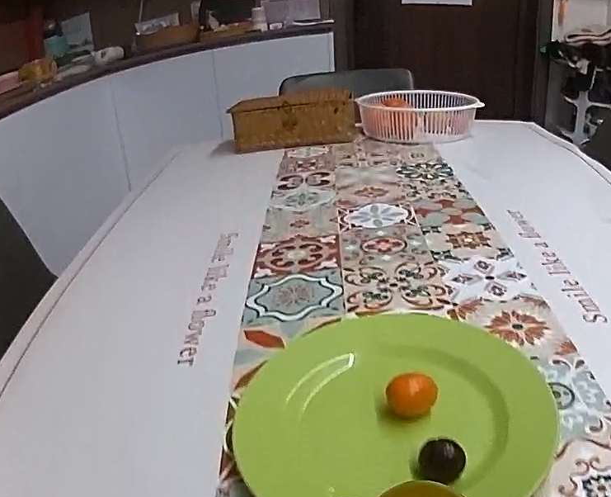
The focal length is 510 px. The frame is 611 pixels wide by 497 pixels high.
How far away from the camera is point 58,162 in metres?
1.50

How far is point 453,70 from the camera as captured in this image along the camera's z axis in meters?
2.34

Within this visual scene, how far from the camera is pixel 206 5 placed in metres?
2.02

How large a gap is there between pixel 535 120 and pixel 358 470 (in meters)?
2.36

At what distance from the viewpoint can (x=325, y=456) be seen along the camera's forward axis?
311mm

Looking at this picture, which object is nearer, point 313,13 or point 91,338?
point 91,338

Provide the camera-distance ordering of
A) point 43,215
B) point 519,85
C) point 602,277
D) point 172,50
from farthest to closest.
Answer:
1. point 519,85
2. point 172,50
3. point 43,215
4. point 602,277

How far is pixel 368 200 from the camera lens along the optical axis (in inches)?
28.74

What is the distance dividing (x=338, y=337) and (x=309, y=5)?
197.1cm

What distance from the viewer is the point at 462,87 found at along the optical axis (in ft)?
7.78

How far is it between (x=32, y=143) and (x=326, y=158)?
3.177 ft

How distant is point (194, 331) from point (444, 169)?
0.53 metres

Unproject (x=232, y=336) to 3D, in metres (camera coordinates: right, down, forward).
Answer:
(-0.069, 0.078, 0.463)

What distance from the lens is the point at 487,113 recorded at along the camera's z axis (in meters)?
2.41

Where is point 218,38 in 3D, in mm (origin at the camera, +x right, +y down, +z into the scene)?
(-383, -867, 1940)

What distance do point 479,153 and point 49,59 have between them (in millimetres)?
1965

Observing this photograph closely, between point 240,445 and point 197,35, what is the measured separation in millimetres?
2014

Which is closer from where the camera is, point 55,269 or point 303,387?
point 303,387

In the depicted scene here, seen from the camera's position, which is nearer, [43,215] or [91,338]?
[91,338]

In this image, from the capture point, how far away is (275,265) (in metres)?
0.58

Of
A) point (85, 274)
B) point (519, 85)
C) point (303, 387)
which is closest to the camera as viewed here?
point (303, 387)

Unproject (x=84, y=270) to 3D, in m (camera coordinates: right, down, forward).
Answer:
(-0.314, 0.013, 0.676)

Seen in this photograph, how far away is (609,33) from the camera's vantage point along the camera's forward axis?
184.9 centimetres
